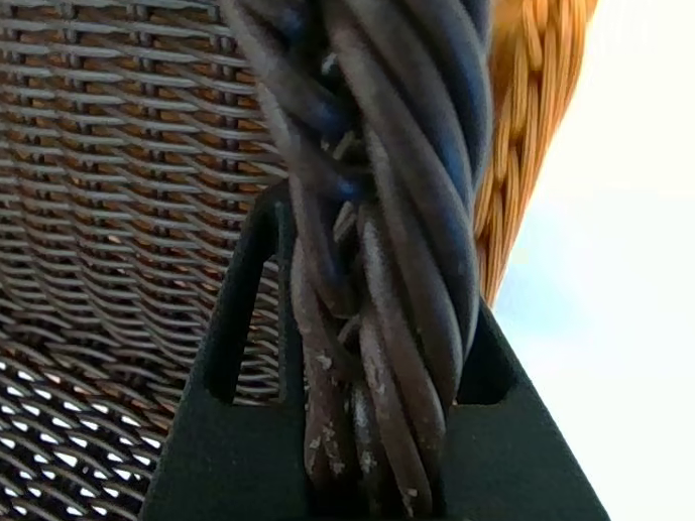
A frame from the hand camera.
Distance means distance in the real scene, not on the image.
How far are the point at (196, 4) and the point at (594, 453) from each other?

242 mm

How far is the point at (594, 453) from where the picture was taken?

293 mm

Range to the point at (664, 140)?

257 mm

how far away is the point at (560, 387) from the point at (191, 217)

174 mm

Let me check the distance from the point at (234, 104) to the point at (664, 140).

164 mm

